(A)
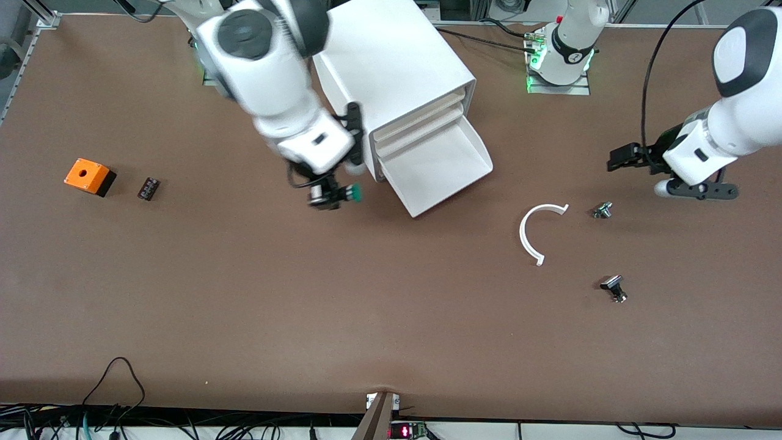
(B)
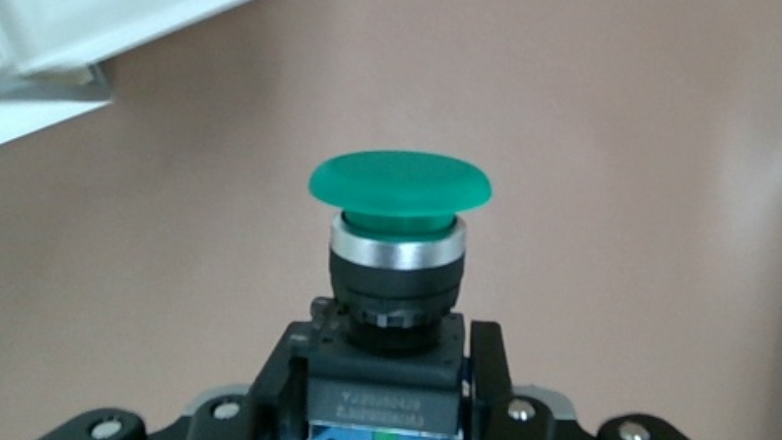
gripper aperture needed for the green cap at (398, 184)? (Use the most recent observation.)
1.4 inches.
